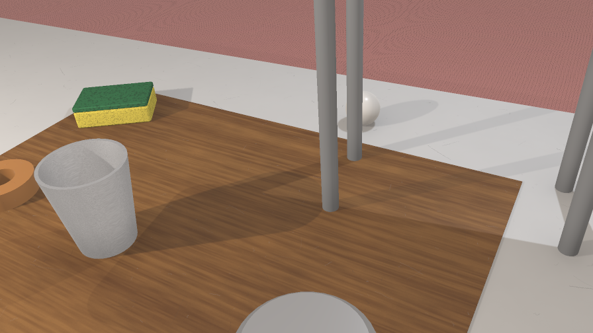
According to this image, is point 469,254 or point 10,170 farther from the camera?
point 10,170

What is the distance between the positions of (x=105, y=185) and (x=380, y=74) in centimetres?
180.1

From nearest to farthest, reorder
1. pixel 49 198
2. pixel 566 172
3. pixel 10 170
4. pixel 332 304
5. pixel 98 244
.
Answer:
pixel 332 304 → pixel 49 198 → pixel 98 244 → pixel 566 172 → pixel 10 170

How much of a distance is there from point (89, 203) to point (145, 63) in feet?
1.443

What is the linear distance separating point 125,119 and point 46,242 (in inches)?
8.24

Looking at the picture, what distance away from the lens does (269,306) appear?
0.817 ft

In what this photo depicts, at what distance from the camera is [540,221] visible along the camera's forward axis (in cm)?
46.6

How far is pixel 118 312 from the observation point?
409 mm

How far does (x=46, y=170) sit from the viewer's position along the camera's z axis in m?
0.439

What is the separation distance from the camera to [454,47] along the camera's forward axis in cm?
228.1

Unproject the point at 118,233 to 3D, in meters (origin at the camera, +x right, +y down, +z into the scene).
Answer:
(-0.151, 0.057, 0.449)

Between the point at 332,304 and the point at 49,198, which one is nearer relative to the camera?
the point at 332,304

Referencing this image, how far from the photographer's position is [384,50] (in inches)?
90.66

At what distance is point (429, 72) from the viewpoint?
2100 mm

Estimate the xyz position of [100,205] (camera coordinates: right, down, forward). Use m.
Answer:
(-0.156, 0.031, 0.421)

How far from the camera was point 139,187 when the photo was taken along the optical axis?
0.542 meters

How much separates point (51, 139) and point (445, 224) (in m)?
0.464
